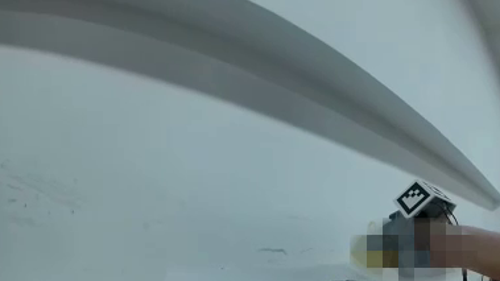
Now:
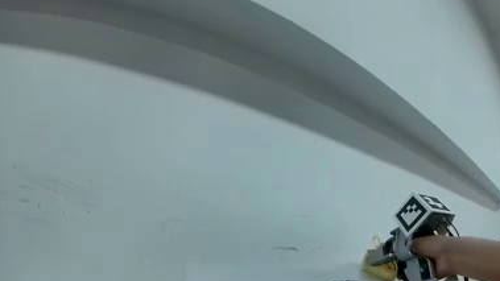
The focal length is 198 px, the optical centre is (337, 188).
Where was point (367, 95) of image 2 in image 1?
[359, 91]
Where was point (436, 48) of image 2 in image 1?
[431, 44]
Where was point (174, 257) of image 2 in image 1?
[158, 259]
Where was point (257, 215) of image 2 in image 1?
[244, 216]
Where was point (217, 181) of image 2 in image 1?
[201, 180]
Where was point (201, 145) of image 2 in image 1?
[185, 143]
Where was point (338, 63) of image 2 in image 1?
[328, 58]
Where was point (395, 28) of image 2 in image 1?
[388, 22]
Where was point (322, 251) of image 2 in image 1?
[313, 253]
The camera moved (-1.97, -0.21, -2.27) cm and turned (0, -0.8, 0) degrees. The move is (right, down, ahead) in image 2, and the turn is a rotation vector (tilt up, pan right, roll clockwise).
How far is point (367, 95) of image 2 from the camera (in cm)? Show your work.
Match in image 1: (359, 91)
Lens distortion: too large to triangulate
Depth by eye ≈ 59.9 cm
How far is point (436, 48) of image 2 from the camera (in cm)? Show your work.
Match in image 1: (431, 44)
Lens distortion: too large to triangulate
Depth by eye ≈ 67.8 cm
